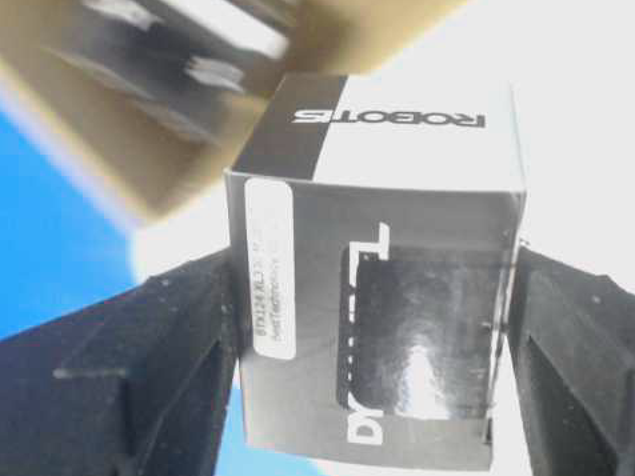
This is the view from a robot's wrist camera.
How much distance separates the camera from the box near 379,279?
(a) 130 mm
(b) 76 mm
a
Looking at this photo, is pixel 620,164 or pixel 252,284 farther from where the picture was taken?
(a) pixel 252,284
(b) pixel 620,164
b
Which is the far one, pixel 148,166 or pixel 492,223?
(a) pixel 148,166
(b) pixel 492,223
a
